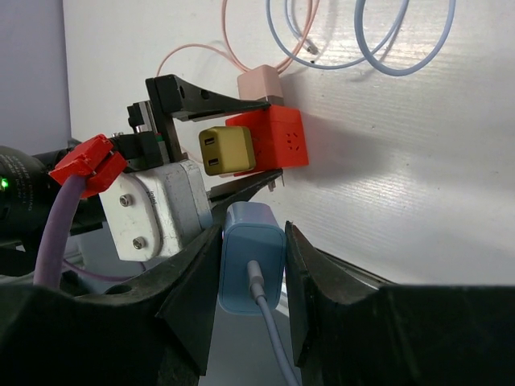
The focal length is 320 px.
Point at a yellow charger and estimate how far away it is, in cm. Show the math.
Position in the image: (227, 149)
Edges: (201, 153), (252, 145)
Size in pixels = sqrt((252 - 201)^2 + (153 - 145)^2) = 52 px
True size: about 4.8 cm
Depth = focal length * true size / size in pixels = 320 * 4.8 / 52 = 29.5 cm
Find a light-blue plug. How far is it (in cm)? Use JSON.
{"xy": [251, 257], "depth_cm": 13.7}
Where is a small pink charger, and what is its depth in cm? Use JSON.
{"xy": [257, 84], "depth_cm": 31.7}
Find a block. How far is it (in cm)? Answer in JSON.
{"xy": [278, 145], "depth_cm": 29.0}
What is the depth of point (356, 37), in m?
0.28
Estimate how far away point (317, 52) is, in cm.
30.8
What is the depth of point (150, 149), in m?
0.18
